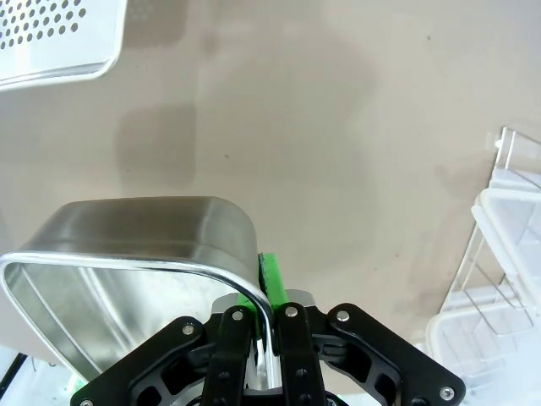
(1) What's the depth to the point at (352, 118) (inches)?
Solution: Around 9.0 inches.
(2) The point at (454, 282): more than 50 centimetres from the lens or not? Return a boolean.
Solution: false
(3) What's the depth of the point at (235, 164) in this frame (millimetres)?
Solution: It's 245 millimetres away.
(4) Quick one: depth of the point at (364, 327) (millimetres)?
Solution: The camera is 96 millimetres from the point at (364, 327).
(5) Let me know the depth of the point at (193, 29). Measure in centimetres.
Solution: Around 19.9 centimetres.
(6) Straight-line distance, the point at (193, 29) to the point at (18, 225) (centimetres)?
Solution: Straight line: 29.7 centimetres.
